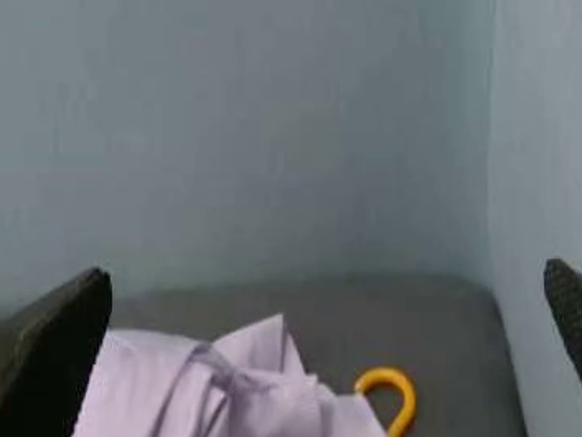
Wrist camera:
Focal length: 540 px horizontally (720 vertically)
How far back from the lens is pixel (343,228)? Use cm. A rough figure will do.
About 69 centimeters from the camera.
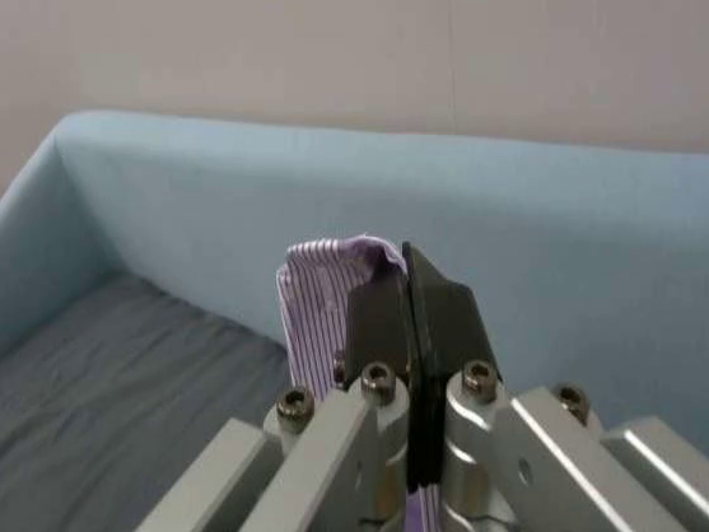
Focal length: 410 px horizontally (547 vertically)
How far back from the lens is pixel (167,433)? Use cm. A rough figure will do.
About 82 centimeters from the camera.
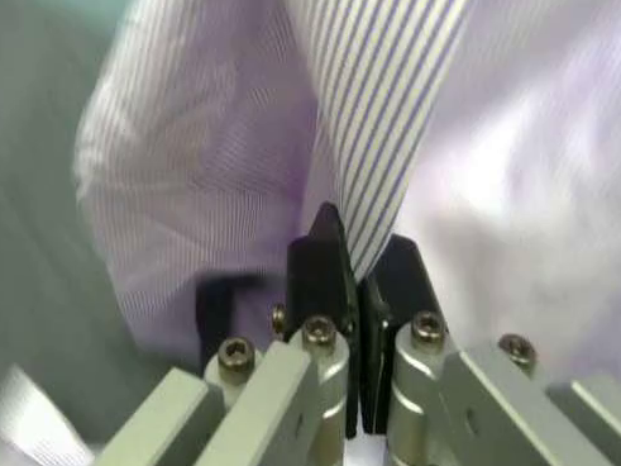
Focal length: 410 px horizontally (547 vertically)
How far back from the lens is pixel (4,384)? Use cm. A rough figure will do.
About 28 centimeters from the camera.
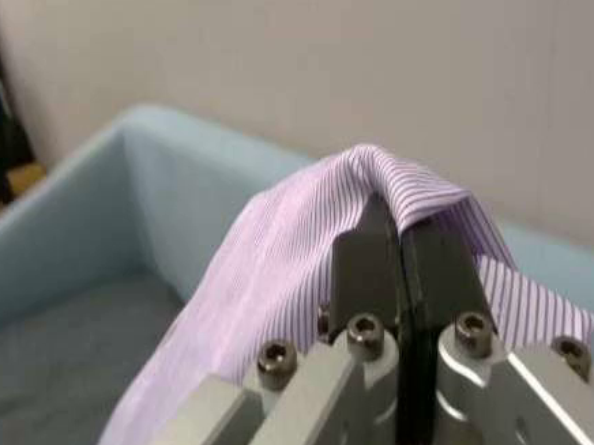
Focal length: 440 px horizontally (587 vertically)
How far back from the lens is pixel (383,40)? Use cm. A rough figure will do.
About 72 centimeters from the camera.
